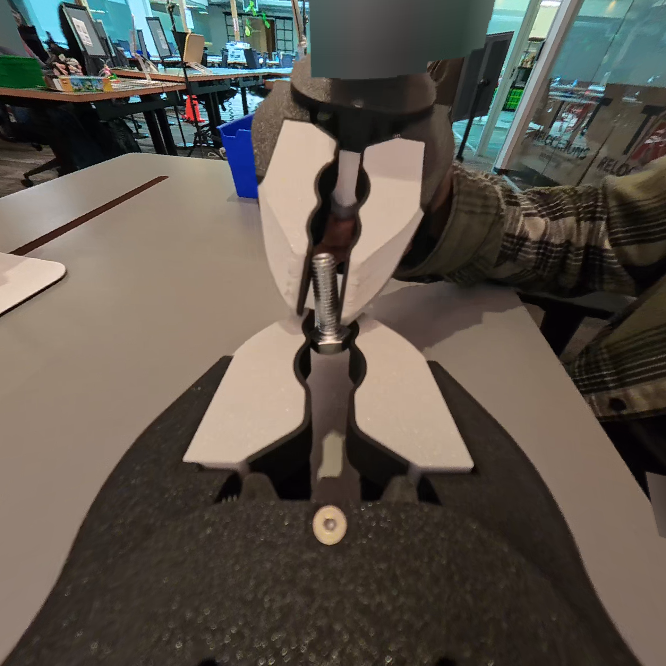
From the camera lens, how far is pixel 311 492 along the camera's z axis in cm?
16.5

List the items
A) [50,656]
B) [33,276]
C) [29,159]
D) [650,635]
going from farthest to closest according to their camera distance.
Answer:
[29,159] > [33,276] > [650,635] > [50,656]

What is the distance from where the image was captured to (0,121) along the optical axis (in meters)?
2.024

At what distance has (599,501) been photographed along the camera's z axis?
17.1 centimetres

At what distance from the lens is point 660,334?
0.763 ft

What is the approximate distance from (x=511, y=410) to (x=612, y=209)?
0.229 metres

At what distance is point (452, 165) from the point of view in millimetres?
232

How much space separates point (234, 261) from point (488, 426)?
0.336m

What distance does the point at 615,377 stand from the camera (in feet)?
0.862

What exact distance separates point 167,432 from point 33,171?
3697 millimetres

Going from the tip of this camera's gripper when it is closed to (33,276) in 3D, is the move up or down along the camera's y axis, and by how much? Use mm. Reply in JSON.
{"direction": "up", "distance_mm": 49}

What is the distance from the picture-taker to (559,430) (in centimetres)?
20.4

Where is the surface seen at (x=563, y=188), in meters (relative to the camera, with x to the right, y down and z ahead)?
(0.242, -0.151, 0.293)

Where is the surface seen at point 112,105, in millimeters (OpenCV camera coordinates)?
(-1452, -1500, 1840)

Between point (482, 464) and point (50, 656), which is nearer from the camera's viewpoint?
point (50, 656)

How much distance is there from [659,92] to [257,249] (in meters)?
3.682

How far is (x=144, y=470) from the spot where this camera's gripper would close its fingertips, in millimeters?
100

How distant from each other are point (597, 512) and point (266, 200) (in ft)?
0.817

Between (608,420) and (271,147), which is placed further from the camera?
(608,420)

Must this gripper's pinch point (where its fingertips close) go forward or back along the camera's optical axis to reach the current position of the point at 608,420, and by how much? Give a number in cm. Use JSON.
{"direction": "forward", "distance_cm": 12.3}

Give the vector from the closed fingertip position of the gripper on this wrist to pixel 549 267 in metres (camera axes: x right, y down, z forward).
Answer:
(0.230, -0.059, 0.152)

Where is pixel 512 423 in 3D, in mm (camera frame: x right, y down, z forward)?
(132, 67, 206)

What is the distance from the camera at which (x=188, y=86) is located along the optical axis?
95.22 inches

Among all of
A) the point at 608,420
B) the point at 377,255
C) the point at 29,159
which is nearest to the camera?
the point at 377,255

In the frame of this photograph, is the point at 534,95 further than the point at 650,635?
Yes

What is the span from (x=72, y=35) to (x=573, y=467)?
3940 mm

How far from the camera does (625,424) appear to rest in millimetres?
254
